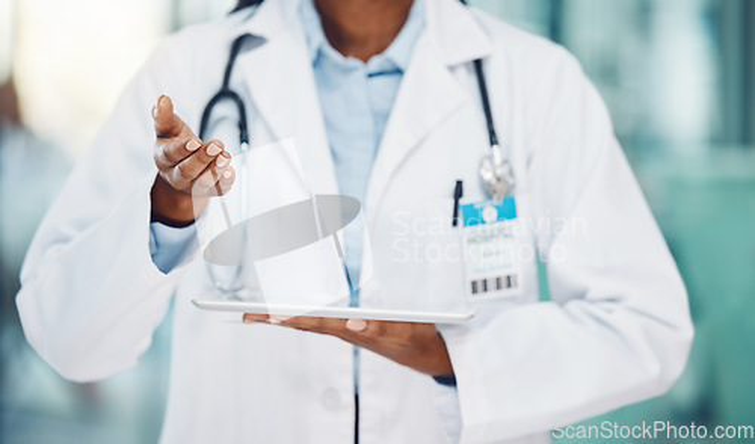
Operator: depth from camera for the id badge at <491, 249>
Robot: Approx. 1.008m
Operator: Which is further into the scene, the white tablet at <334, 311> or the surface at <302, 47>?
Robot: The surface at <302, 47>
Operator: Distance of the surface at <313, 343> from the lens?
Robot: Approx. 1.029m
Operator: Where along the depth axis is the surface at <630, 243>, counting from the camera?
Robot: Approx. 1.022m
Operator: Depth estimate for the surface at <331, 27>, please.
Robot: Approx. 1.080m
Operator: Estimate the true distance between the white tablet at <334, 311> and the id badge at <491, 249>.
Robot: Approx. 0.194m
